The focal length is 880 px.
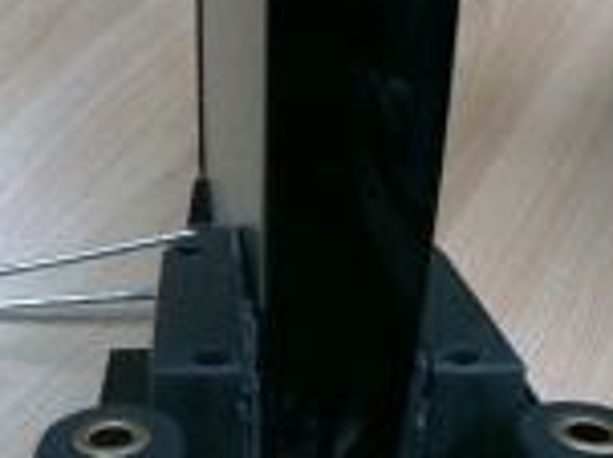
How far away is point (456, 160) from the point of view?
300mm

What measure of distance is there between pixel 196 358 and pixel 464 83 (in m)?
0.261

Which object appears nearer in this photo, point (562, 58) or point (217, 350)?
point (217, 350)

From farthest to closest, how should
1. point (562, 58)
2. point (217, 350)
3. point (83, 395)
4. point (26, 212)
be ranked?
1. point (562, 58)
2. point (26, 212)
3. point (83, 395)
4. point (217, 350)

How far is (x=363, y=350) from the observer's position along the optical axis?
8.6 cm

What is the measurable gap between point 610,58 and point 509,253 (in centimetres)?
12.7

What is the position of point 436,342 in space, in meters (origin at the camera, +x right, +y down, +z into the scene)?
(0.013, 0.012, 0.089)

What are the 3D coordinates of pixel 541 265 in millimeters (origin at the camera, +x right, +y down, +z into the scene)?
(72, 12, 280)

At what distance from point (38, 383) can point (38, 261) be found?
3.7 centimetres

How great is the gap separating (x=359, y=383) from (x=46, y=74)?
21.4cm

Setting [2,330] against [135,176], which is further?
[135,176]

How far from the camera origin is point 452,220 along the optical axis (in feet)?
0.924

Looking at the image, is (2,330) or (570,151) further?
(570,151)

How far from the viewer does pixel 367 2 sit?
7.6cm

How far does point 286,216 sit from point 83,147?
0.616ft

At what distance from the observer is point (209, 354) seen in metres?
0.085

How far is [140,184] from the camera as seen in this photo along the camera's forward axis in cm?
25.4

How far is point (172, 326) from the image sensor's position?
9.0cm

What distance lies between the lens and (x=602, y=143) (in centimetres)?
32.8

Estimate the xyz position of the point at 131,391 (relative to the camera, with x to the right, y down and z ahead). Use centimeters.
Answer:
(-1.9, 1.8, 9.3)

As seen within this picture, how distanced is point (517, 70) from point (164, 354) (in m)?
0.281

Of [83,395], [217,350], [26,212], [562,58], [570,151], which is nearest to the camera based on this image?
[217,350]

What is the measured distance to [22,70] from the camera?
0.271 m
